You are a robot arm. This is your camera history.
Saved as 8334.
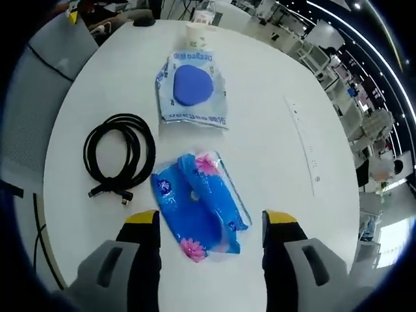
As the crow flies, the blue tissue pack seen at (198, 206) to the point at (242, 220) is 7 centimetres.
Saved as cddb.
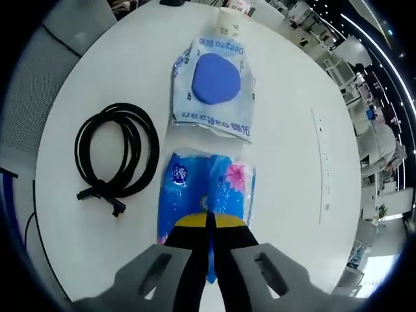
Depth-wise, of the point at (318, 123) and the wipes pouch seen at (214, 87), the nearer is the wipes pouch seen at (214, 87).
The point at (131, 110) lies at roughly 14 centimetres from the camera.
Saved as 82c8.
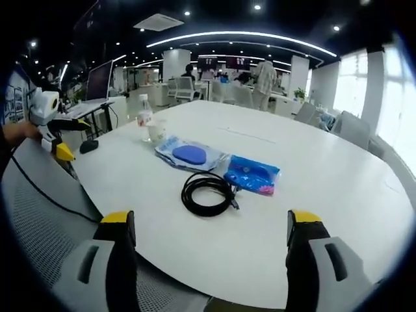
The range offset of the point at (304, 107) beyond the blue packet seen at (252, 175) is 98 centimetres.
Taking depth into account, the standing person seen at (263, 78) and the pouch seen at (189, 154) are 251 centimetres apart.
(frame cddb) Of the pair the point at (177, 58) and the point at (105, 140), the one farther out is the point at (177, 58).
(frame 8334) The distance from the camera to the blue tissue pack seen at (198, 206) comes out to 16 centimetres.
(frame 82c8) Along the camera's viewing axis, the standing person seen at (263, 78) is 218 centimetres out.
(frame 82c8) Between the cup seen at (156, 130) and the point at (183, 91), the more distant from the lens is the point at (183, 91).
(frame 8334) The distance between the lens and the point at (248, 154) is 23 centimetres.
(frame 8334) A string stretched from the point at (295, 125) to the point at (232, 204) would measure 27 centimetres.
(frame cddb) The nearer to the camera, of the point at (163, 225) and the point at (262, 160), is the point at (163, 225).
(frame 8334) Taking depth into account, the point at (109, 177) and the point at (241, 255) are 22 centimetres apart.
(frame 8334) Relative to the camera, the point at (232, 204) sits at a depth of 18 centimetres.
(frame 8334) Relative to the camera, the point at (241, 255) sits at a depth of 17 centimetres.
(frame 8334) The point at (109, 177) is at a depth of 14 centimetres.
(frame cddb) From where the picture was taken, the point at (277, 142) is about 21 centimetres away.
